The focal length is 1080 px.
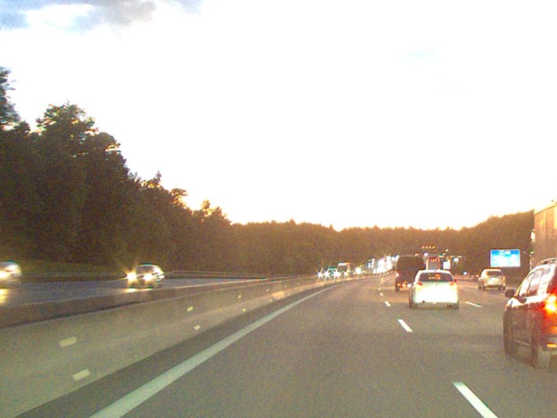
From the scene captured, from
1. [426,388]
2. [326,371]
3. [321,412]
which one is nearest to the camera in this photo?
[321,412]

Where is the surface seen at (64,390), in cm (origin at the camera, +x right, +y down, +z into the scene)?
(-245, 200, 1268)

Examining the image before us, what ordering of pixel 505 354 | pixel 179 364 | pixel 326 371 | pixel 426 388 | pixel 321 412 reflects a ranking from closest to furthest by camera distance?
pixel 321 412, pixel 426 388, pixel 326 371, pixel 179 364, pixel 505 354

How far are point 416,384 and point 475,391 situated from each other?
1114 mm

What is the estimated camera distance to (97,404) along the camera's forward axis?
39.9 ft

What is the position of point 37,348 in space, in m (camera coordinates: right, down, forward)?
(-2.69, 1.50, 12.44)

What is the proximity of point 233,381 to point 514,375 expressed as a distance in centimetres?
417

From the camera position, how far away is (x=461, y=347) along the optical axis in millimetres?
21019

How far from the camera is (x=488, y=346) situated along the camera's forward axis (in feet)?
69.7

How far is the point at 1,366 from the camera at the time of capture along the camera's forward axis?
11.1m

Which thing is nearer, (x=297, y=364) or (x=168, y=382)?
(x=168, y=382)

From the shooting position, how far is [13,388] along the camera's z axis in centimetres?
1122

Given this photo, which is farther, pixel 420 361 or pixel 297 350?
pixel 297 350

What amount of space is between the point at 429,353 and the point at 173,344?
15.8 ft

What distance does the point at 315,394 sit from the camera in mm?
13175

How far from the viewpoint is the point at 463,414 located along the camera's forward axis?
37.0ft

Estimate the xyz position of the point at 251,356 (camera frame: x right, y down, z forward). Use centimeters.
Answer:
(-46, 243, 1878)

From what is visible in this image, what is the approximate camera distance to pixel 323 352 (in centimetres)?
1966

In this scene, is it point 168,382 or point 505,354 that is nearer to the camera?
point 168,382

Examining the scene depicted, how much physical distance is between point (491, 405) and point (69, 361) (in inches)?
207

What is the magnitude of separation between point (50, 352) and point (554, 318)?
6971mm

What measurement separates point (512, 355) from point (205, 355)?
550 cm

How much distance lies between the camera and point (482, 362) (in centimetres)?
1765
